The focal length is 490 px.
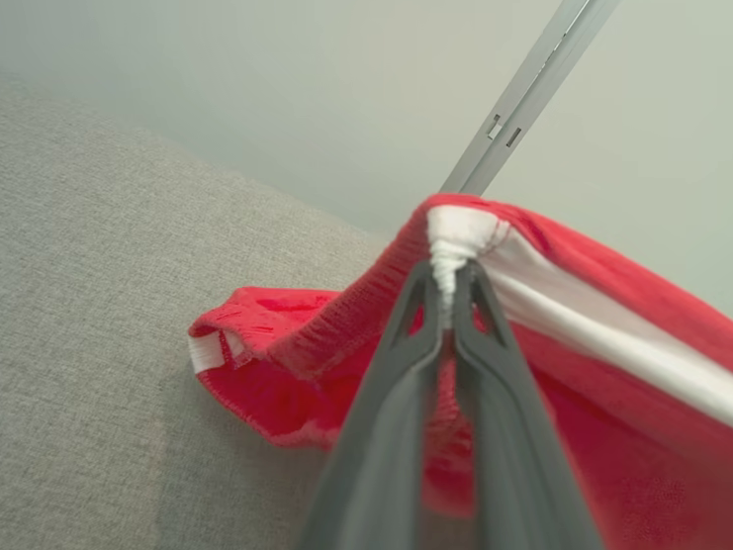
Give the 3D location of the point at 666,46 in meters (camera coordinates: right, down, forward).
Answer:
(0.440, -0.337, 0.638)

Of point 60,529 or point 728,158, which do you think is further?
point 728,158

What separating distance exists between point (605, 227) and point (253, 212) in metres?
0.652

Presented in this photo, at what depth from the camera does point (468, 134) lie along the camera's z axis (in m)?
0.711

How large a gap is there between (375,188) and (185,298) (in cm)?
51.2

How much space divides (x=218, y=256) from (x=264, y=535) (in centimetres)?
16.9

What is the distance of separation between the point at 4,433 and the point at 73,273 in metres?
0.089

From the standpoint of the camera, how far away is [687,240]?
81.0 centimetres

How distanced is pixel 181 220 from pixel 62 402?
0.491ft

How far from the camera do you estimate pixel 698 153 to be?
0.722 metres

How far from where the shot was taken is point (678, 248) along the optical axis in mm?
820

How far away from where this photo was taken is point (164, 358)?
238 mm

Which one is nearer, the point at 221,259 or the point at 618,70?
the point at 221,259

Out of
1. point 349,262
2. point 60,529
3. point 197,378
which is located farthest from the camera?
point 349,262

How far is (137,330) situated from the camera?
0.243m

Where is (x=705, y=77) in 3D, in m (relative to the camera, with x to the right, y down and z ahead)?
(0.518, -0.303, 0.656)

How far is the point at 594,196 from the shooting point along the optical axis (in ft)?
2.522

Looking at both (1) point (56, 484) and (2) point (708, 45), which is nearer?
(1) point (56, 484)

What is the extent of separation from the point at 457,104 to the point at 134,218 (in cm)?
51.4

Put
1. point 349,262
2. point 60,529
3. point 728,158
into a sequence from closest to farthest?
point 60,529 < point 349,262 < point 728,158

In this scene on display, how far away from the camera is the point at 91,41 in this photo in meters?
0.626

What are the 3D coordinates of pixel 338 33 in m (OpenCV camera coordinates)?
(-0.036, -0.320, 0.630)

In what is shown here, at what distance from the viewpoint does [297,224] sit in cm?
40.2
